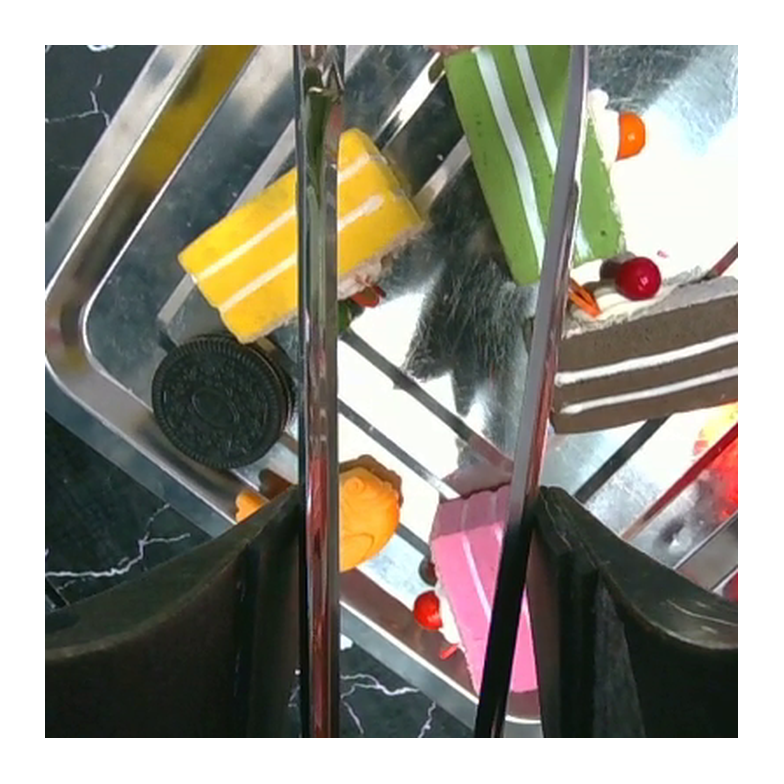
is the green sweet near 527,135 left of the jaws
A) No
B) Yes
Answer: A
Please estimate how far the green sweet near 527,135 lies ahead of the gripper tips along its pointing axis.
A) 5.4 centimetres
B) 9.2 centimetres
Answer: B
